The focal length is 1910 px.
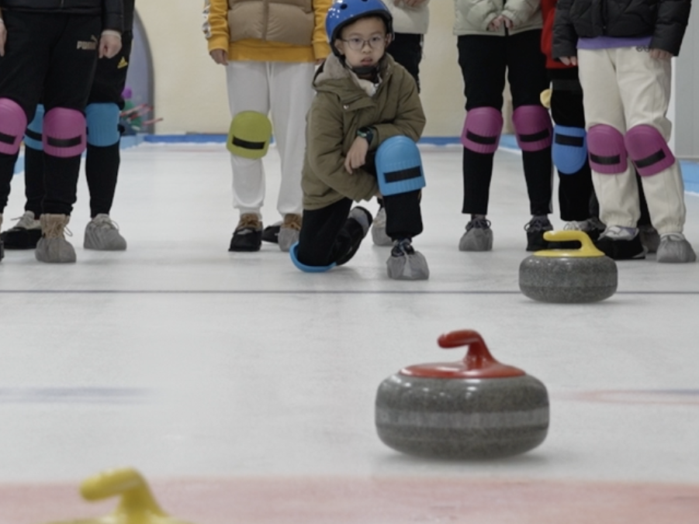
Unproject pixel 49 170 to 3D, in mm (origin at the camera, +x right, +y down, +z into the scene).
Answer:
(-991, -301, 6286)

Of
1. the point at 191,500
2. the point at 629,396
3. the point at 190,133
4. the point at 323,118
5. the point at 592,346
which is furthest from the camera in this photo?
the point at 190,133

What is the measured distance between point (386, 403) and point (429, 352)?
1.28 m

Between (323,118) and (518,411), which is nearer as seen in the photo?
(518,411)

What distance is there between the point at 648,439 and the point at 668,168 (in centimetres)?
348

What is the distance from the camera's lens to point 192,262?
247 inches

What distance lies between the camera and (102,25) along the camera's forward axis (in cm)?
634

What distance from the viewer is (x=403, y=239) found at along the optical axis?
5683 mm

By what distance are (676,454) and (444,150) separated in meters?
18.1

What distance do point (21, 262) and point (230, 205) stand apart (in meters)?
3.67

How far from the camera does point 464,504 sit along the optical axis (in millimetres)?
2453

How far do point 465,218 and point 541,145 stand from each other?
1892 millimetres

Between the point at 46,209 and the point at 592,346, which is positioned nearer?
the point at 592,346

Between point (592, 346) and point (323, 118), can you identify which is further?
point (323, 118)

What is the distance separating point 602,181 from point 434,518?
4089 mm

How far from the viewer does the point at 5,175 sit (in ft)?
20.2

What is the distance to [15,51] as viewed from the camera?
6.16 meters

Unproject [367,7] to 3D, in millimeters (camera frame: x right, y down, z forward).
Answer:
(52, -744, 5552)

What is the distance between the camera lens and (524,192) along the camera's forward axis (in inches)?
468

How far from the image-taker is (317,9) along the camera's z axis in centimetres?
658

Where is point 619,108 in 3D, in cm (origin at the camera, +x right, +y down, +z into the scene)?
(89, -50, 628)

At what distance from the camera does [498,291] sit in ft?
17.4

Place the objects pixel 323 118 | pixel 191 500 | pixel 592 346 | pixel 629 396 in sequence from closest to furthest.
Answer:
pixel 191 500 < pixel 629 396 < pixel 592 346 < pixel 323 118
